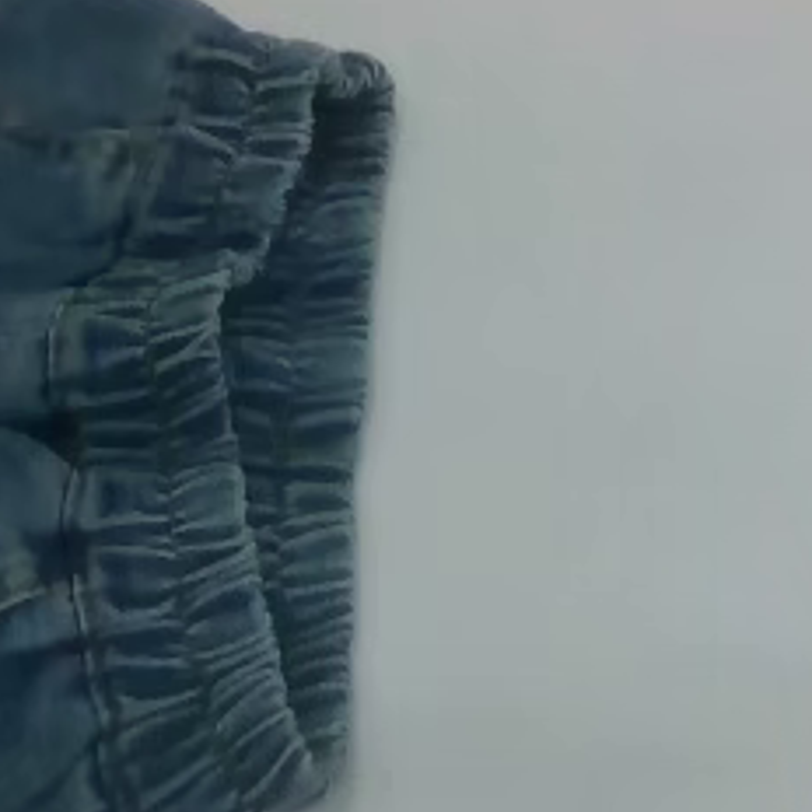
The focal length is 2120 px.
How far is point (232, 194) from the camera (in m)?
0.535
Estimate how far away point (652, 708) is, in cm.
46.0
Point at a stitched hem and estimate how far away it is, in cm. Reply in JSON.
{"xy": [211, 351], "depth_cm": 50.3}
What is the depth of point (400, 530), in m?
0.492
